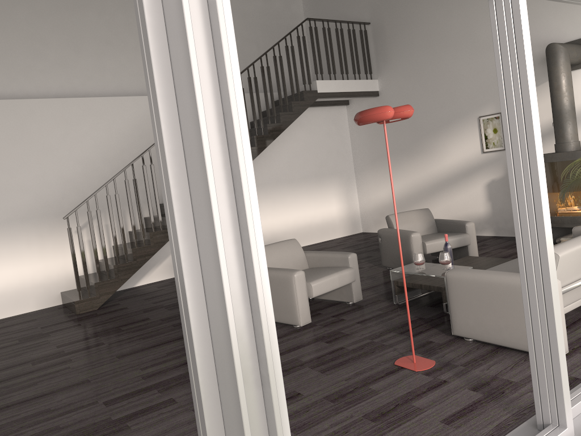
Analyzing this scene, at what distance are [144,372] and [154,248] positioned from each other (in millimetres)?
3227

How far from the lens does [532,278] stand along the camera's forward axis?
2.39m

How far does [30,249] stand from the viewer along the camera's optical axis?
7142mm

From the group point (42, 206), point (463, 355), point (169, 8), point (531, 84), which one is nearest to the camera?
point (169, 8)

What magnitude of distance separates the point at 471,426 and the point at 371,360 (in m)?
1.12

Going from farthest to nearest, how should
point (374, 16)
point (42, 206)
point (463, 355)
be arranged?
point (374, 16), point (42, 206), point (463, 355)

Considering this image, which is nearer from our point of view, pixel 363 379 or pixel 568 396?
pixel 568 396

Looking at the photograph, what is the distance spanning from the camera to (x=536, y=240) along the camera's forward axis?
2.35 m

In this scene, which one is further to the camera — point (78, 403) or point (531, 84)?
point (78, 403)

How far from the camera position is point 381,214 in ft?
33.2

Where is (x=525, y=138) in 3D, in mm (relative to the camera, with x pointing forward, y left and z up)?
(2332, -1088, 277)

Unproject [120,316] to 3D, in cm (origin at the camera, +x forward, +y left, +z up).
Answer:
(611, 206, -143)

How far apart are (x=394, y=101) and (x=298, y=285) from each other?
19.0ft

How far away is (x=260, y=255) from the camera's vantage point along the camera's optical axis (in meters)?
1.46

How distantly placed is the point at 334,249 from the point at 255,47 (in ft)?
15.1

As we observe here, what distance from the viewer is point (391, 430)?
8.87ft

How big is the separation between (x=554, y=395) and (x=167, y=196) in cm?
210

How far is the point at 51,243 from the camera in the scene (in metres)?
7.30

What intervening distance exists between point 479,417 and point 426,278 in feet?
7.34

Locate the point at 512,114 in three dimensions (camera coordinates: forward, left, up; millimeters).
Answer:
(2359, -1042, 395)

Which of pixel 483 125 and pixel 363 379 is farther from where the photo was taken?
pixel 483 125

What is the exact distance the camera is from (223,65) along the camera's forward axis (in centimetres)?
137

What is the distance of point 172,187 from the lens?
1.40 metres
